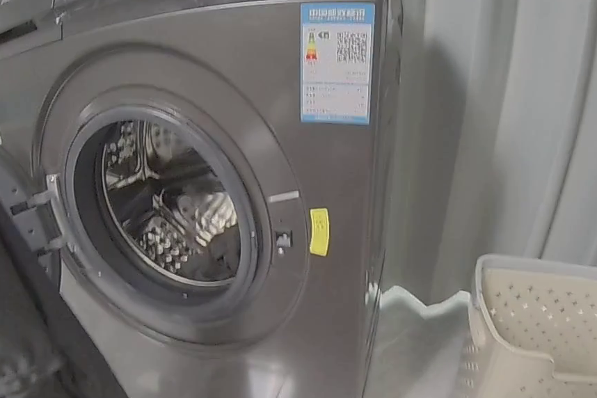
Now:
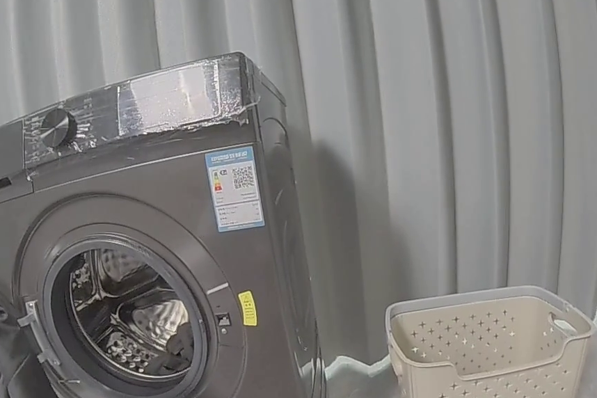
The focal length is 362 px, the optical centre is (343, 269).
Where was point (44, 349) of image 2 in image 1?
[64, 232]
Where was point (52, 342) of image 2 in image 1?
[73, 224]
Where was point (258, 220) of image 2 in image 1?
[360, 114]
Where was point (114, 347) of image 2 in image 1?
[151, 234]
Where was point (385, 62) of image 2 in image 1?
out of view
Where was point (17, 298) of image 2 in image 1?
[36, 169]
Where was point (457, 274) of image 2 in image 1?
[550, 235]
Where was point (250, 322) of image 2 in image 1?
[317, 249]
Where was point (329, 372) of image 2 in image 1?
[382, 301]
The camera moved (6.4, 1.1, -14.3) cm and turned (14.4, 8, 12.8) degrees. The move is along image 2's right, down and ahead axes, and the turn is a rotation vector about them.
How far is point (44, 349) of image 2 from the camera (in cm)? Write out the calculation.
In image 1: (64, 232)
Lens distortion: too large to triangulate
Depth by eye ~ 56.7 cm
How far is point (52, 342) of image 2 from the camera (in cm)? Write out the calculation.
In image 1: (73, 224)
Lens distortion: too large to triangulate
Depth by eye ~ 56.3 cm
